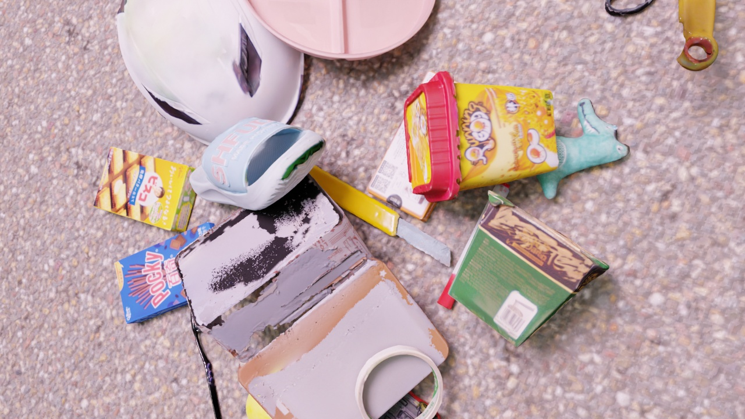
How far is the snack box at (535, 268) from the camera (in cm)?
49.9
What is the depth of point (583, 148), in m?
0.523
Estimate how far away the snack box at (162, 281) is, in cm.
68.4
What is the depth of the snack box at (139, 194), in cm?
71.4
